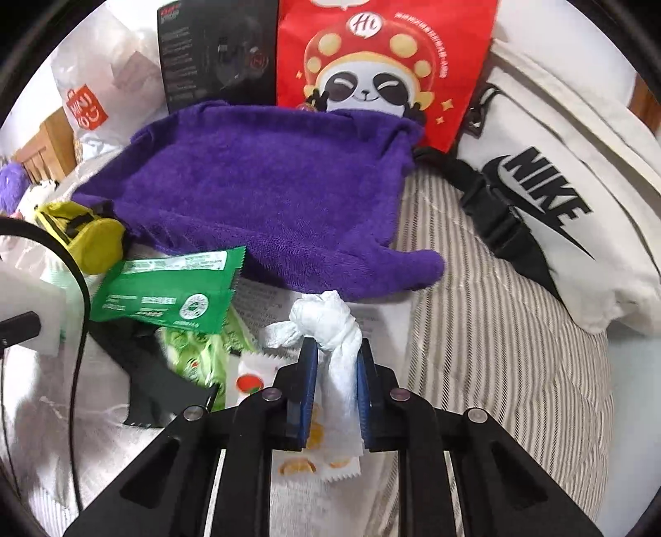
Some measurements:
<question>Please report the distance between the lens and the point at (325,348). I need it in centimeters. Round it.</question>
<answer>Estimated at 11 cm.</answer>
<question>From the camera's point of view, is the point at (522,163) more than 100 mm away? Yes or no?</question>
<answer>Yes.</answer>
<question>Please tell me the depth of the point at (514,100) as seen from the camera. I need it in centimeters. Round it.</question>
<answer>Close to 16 cm.</answer>
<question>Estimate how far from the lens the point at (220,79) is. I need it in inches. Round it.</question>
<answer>Roughly 9 in from the viewpoint.</answer>
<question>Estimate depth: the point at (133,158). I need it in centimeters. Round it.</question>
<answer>I'd estimate 22 cm.</answer>
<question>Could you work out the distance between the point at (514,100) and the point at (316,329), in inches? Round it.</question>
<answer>About 11 in apart.</answer>
